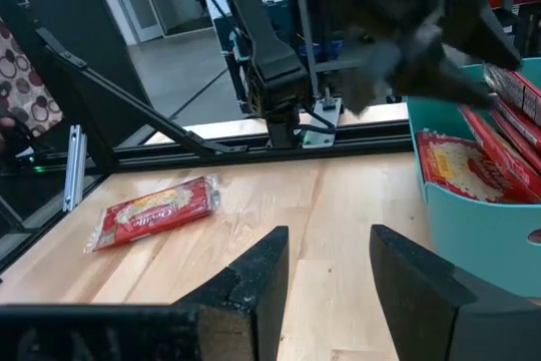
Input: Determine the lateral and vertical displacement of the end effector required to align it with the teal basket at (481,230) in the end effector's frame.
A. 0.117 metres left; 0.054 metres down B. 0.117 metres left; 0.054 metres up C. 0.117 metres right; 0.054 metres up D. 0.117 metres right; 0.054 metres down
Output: D.
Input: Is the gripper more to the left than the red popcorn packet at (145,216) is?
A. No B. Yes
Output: A.
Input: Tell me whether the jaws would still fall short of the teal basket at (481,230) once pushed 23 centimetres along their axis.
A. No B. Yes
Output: A.
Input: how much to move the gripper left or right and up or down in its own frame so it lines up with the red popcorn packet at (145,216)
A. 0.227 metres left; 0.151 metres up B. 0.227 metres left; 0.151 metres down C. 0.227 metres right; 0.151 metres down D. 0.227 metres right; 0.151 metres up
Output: B.
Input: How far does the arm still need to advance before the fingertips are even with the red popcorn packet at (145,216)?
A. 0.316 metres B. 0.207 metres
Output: A.
